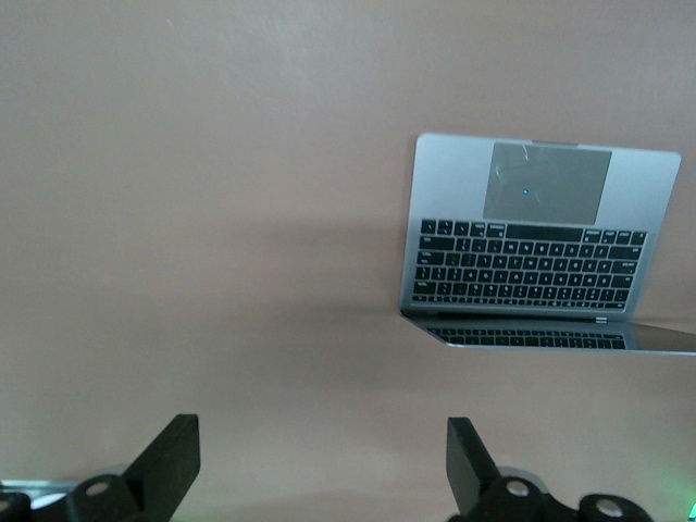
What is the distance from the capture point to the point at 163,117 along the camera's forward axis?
0.427m

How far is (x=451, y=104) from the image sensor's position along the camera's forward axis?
1.445 ft

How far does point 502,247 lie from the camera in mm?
490

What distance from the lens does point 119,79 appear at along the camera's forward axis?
1.357 ft

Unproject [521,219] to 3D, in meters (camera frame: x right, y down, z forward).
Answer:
(0.194, -0.053, 0.479)

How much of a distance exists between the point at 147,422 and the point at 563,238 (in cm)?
56.6

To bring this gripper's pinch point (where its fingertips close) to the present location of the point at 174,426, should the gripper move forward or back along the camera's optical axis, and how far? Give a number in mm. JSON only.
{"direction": "back", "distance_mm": 27}

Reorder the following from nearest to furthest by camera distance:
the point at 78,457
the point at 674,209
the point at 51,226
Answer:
the point at 51,226 → the point at 674,209 → the point at 78,457

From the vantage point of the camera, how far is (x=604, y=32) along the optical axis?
1.399ft

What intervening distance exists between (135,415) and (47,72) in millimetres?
403

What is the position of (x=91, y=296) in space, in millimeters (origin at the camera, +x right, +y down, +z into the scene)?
(-300, 35, 483)

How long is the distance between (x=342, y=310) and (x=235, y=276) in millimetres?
131

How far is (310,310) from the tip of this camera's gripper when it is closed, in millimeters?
343

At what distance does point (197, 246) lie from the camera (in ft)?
1.548

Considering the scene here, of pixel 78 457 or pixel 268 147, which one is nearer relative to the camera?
pixel 268 147

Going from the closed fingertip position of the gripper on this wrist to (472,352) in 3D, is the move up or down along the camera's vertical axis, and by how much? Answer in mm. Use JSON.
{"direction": "down", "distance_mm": 49}

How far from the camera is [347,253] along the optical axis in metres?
0.485

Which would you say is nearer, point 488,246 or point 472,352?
point 488,246

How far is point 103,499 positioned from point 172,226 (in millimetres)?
402

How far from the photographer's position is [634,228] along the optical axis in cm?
49.2

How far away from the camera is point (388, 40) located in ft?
1.369

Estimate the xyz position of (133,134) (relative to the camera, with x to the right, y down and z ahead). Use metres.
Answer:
(-0.225, -0.135, 0.431)

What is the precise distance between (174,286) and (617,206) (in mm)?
519

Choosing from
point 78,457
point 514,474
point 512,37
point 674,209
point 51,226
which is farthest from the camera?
point 514,474

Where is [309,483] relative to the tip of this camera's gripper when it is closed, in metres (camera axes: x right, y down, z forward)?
(-0.049, 0.243, 0.424)

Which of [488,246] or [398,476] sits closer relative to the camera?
[488,246]

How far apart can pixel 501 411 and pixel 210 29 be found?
56.9 cm
